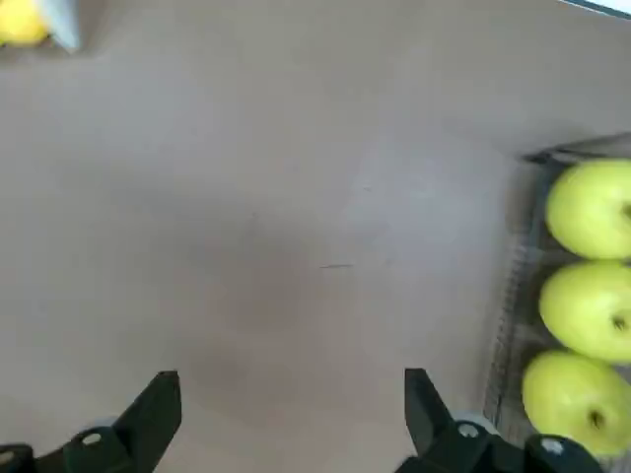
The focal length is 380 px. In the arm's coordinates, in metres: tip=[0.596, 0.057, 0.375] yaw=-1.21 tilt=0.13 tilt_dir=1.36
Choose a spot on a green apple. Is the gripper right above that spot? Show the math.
Green apple: at (588, 211)
Going straight down, the gripper lands at: (341, 266)
Gap right in the picture ≈ 0.258 m
Gap up in the picture ≈ 0.068 m
Picture right, in the arm's axes = (cos(yaw), sin(yaw)) = (cos(-1.21), sin(-1.21)) = (0.353, -0.936)
Picture up, in the arm's axes = (-sin(yaw), cos(yaw)) = (0.936, 0.353)
Move = gap right · picture right + gap up · picture up = 0.258 · (0.353, -0.936) + 0.068 · (0.936, 0.353) = (0.155, -0.217) m
Target = tip + move = (0.596, 0.057) + (0.155, -0.217) = (0.751, -0.160) m
Distance to move = √(0.155² + (-0.217)²) = 0.267 m
Lined up (within 0.02 m)? 0.267 ≥ 0.02, so no
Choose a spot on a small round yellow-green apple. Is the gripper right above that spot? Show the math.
Small round yellow-green apple: at (586, 296)
Going straight down, the gripper lands at: (341, 266)
Gap right in the picture ≈ 0.260 m
Gap up in the picture ≈ -0.020 m
Picture right, in the arm's axes = (cos(yaw), sin(yaw)) = (cos(-1.21), sin(-1.21)) = (0.353, -0.936)
Picture up, in the arm's axes = (-sin(yaw), cos(yaw)) = (0.936, 0.353)
Move = gap right · picture right + gap up · picture up = 0.260 · (0.353, -0.936) + (-0.020) · (0.936, 0.353) = (0.073, -0.250) m
Target = tip + move = (0.596, 0.057) + (0.073, -0.250) = (0.669, -0.193) m
Distance to move = √(0.073² + (-0.250)²) = 0.260 m
Lined up (within 0.02 m)? 0.260 ≥ 0.02, so no
